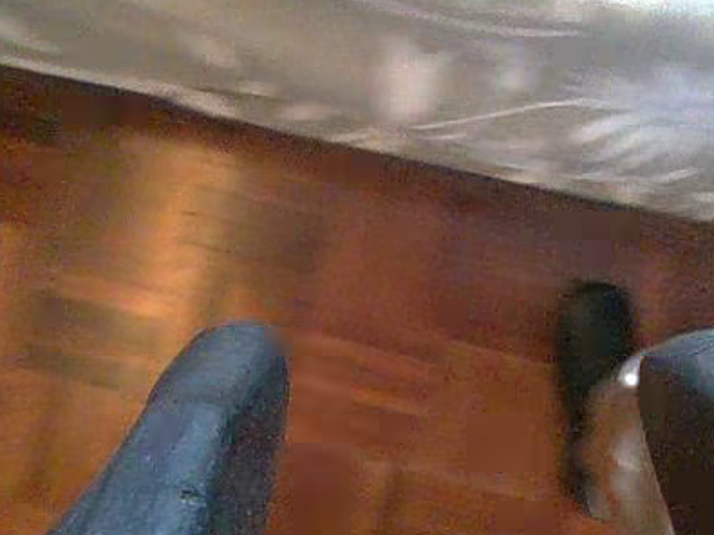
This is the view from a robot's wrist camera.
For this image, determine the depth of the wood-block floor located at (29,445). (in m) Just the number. 0.726
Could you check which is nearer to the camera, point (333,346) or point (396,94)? point (396,94)
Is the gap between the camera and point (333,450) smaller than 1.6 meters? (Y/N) Y.
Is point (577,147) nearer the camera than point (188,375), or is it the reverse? point (188,375)
